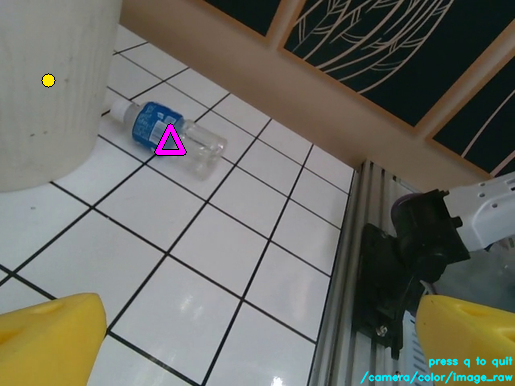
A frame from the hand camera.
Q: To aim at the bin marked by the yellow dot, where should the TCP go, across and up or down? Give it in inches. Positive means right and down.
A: (-6.8, -1.6)
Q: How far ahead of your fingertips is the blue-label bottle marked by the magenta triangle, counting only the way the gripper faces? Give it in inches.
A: 13.5
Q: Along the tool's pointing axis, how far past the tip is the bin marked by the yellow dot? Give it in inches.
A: 8.1
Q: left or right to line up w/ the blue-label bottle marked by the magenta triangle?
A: left
